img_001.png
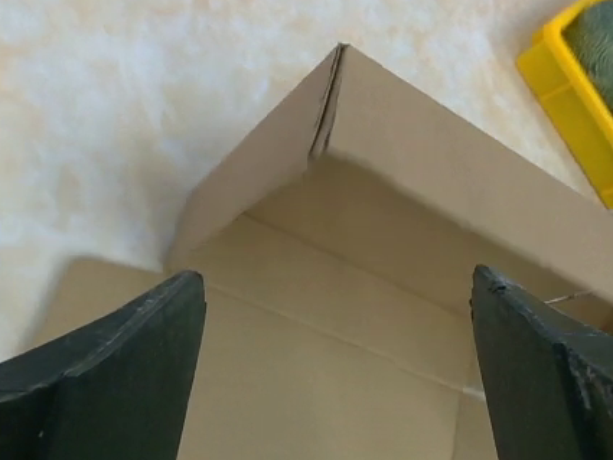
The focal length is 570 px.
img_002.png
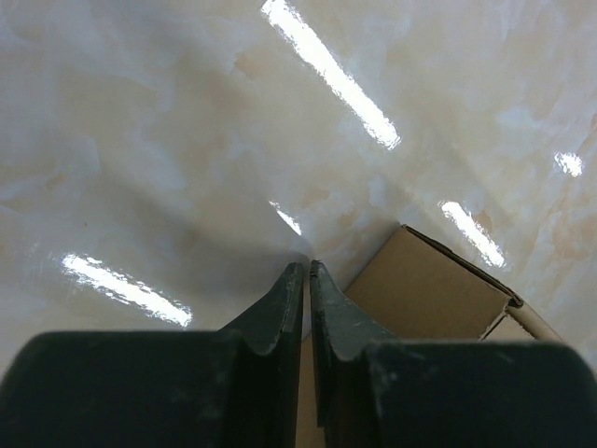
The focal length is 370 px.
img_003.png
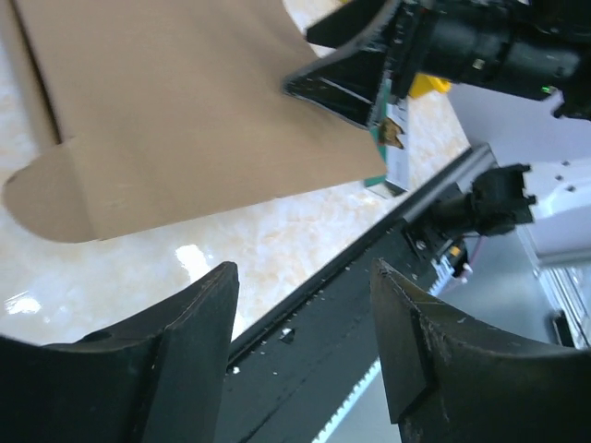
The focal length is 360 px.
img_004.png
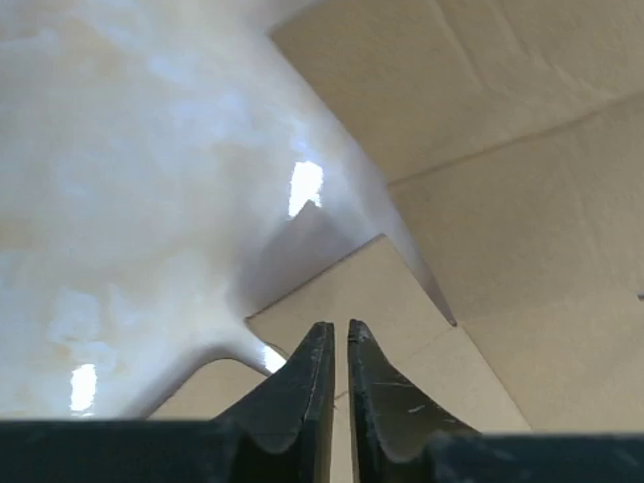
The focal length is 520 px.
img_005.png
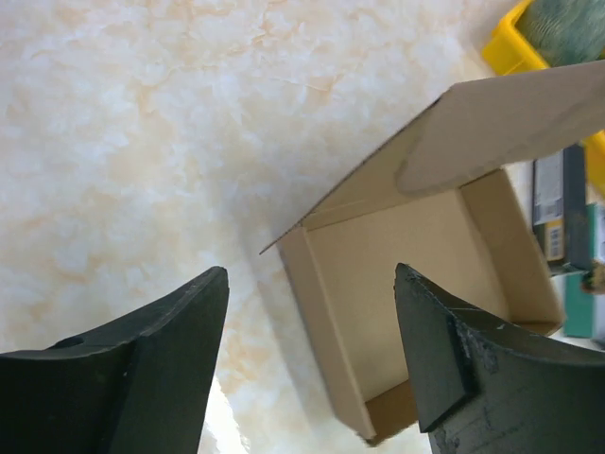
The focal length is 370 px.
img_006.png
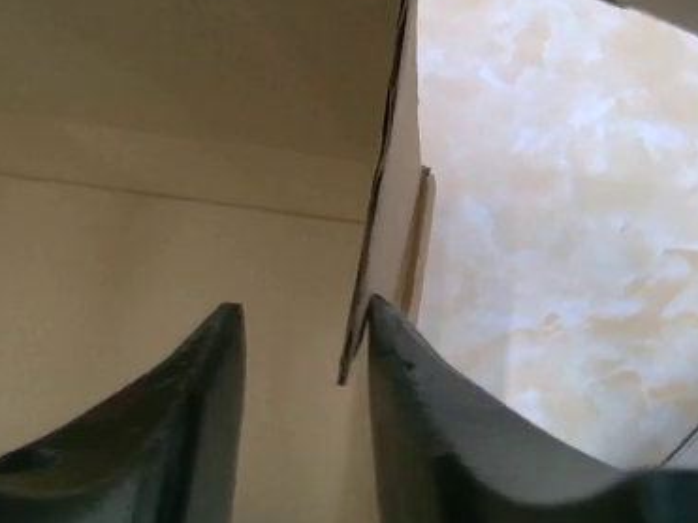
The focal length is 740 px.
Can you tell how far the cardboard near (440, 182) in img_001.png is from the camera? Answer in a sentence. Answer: I'd estimate 9.2 in.
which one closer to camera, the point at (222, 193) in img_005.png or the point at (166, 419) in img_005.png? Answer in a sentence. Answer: The point at (166, 419) in img_005.png is closer to the camera.
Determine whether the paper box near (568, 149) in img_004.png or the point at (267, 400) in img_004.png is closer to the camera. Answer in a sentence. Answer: The point at (267, 400) in img_004.png is in front.
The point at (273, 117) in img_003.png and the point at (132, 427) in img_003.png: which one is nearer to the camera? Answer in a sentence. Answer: The point at (132, 427) in img_003.png is closest.
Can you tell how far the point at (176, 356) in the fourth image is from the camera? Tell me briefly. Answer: Roughly 6.8 in.
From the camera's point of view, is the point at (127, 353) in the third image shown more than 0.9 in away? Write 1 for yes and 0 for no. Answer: 1
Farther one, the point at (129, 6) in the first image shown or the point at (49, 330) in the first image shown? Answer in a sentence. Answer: I'd go with the point at (129, 6) in the first image shown.
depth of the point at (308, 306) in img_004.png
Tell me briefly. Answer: Roughly 7.2 in from the viewpoint.
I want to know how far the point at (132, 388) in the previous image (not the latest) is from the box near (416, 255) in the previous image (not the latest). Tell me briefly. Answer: Close to 15.0 in.
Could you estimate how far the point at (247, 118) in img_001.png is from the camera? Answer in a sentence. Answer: It's about 16.3 in away.
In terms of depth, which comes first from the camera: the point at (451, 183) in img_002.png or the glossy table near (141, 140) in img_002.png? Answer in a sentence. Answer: I'd say the glossy table near (141, 140) in img_002.png.
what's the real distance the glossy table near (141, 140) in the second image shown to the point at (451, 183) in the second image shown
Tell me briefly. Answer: ~5.0 in
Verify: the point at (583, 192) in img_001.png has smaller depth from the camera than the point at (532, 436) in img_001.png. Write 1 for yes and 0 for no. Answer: 0
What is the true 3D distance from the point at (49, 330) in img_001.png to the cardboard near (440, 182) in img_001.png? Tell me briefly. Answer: Estimated: 9.0 in.
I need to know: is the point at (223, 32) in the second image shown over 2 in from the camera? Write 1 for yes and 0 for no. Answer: 1
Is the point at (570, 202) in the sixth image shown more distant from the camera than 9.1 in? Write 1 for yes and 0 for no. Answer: 1
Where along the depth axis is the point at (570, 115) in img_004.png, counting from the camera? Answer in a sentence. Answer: It's roughly 6.5 in from the lens.
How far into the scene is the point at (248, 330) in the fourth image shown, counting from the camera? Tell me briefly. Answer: About 7.1 in.
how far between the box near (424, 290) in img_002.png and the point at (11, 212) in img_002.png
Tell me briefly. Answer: Approximately 5.3 in.
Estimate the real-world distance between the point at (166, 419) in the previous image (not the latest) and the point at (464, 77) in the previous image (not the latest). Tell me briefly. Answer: roughly 22.8 in
